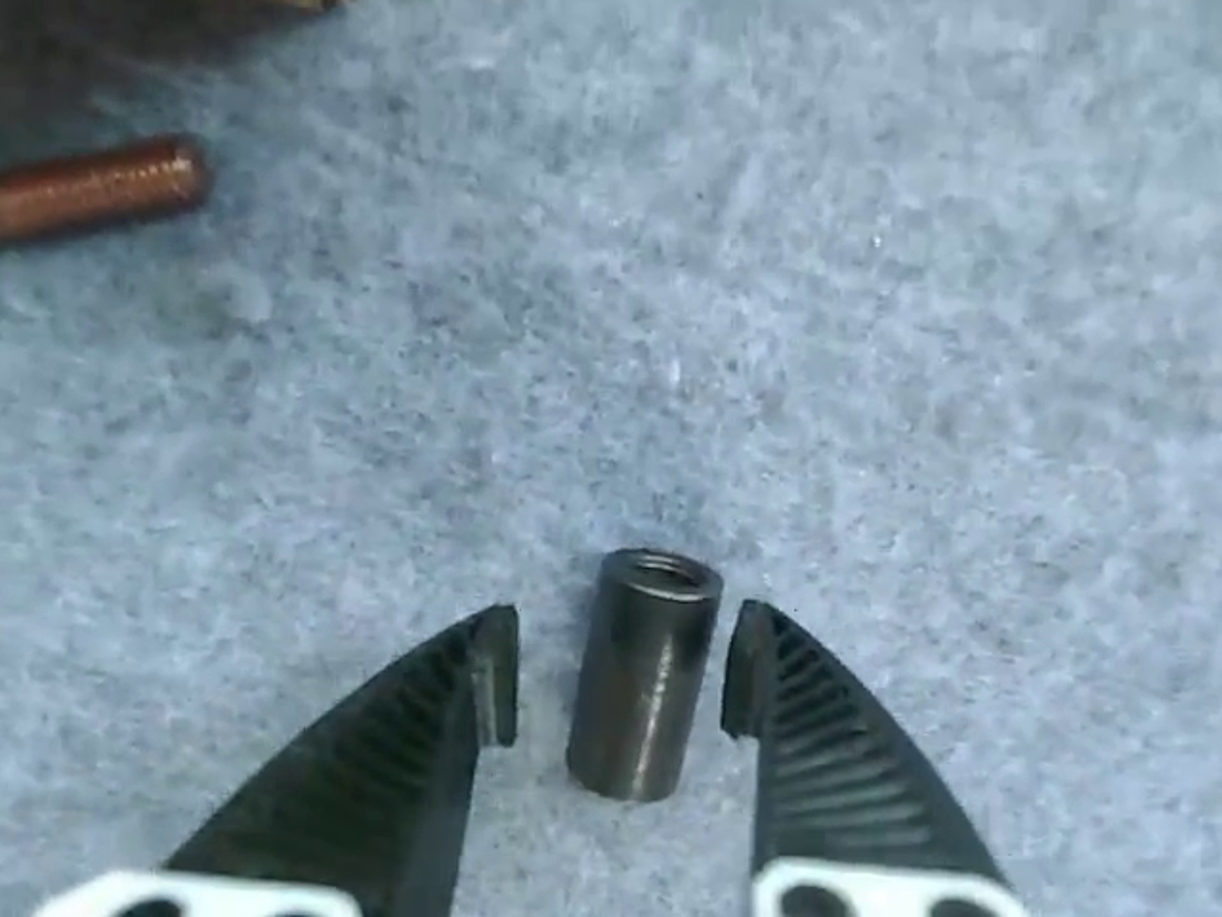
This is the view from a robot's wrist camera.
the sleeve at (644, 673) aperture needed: 17 mm
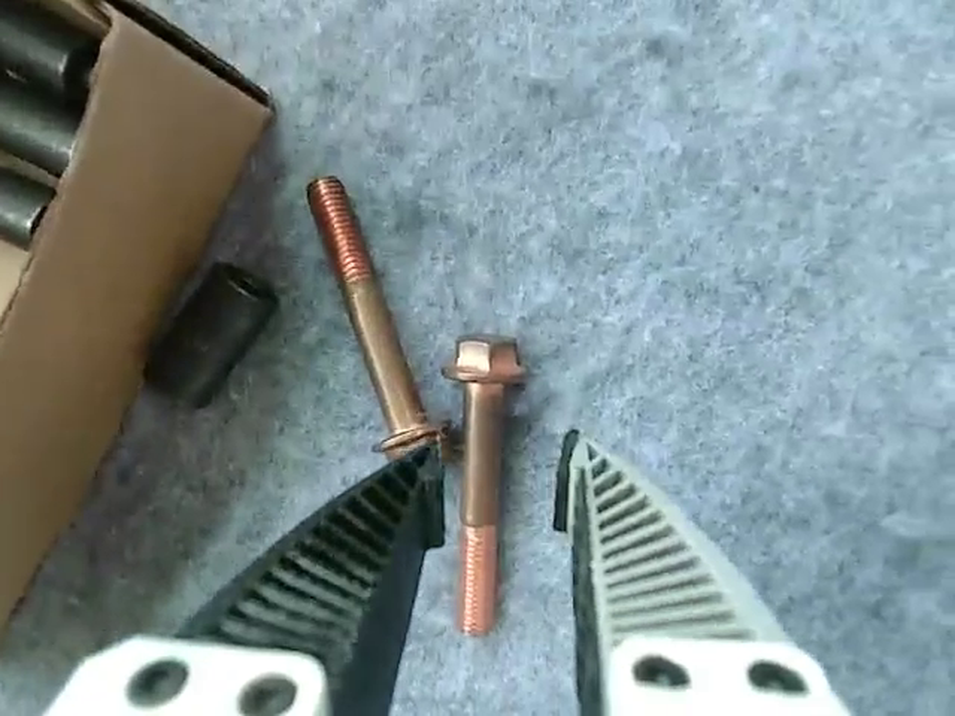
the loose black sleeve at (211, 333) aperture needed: 18 mm
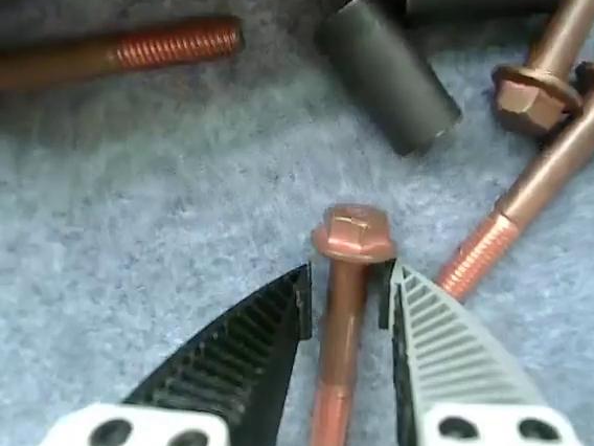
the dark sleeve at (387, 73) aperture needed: 16 mm
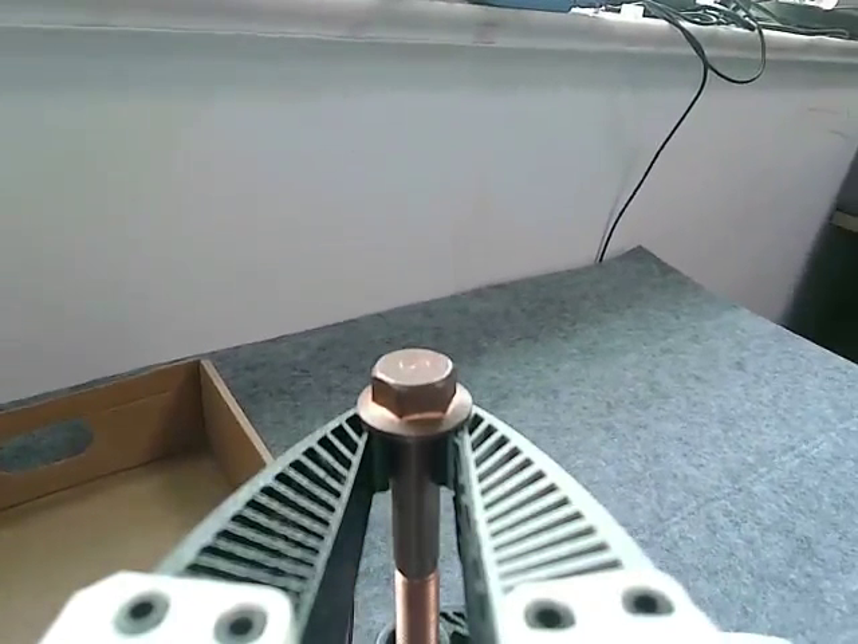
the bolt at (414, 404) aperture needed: 16 mm
